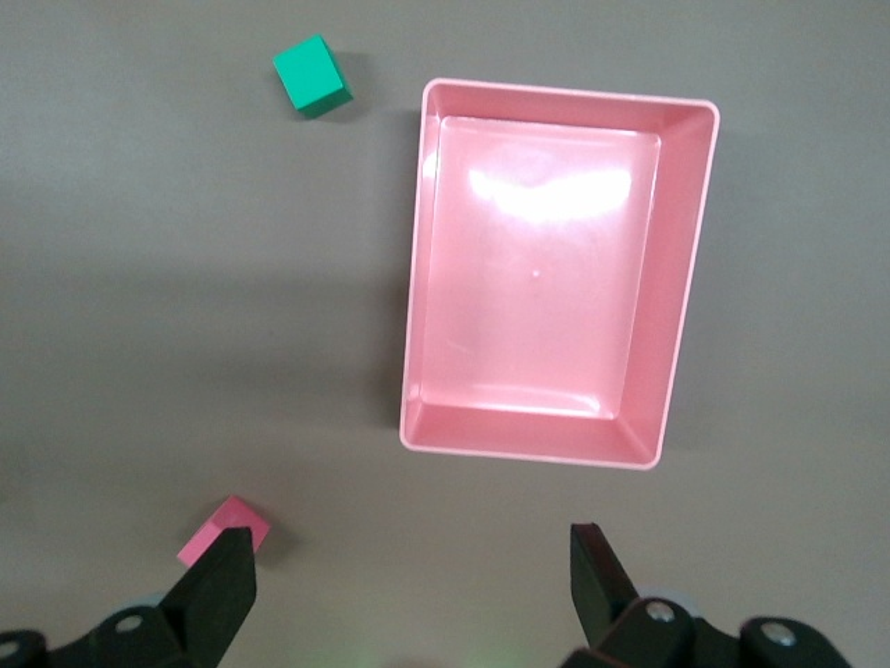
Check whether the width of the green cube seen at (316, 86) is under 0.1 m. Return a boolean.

True

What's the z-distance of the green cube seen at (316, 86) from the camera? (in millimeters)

I'd say 480 mm.

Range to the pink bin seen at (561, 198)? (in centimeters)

Approximately 54 cm.

